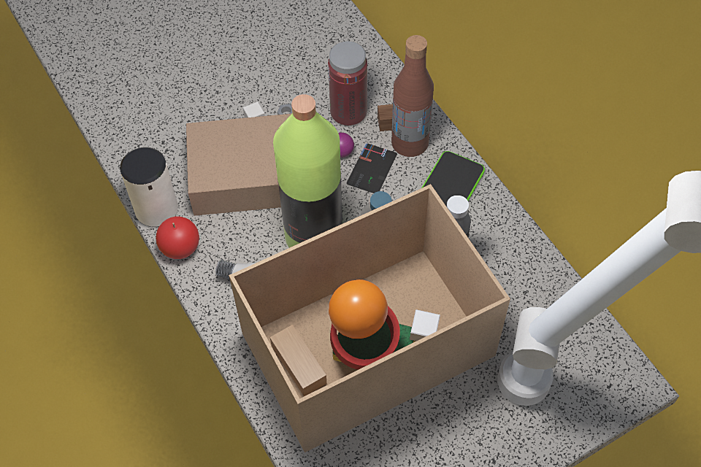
[INFO] the box at pixel column 233, row 164 camera range: 153 cm
[INFO] depth of the block at pixel column 298, row 360: 139 cm
[INFO] z offset point column 385, row 120 from point column 486, row 322: 31 cm
[INFO] the card at pixel column 372, row 168 / the jar at pixel column 347, row 83 distance: 14 cm
[INFO] nearest to cam (point column 284, row 201|point column 160, row 408): point column 284, row 201
[INFO] the jar at pixel column 347, row 83 camera depth: 155 cm
[INFO] point column 358, row 419 compared to point column 502, row 77, nearer: point column 358, row 419
